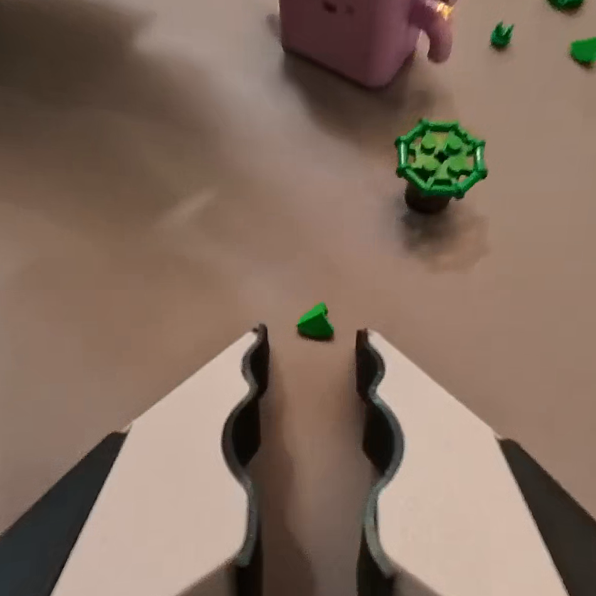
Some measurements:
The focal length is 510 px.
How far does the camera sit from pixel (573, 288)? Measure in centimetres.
16.7
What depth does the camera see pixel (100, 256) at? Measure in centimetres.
17.4
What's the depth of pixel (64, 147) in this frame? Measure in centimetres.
19.4
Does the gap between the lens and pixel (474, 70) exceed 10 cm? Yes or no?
Yes
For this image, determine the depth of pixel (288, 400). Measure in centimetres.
15.1
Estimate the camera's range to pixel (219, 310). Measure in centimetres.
16.5
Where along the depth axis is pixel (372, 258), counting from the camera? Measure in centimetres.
17.3
